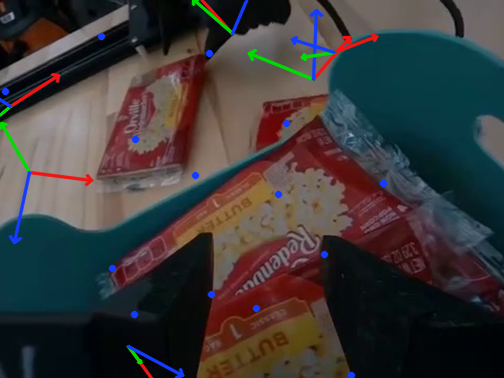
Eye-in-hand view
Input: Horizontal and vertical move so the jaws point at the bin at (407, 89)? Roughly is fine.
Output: It needs 3 inches right and 2 inches up.
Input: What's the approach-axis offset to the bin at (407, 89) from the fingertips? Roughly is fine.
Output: 3 inches.
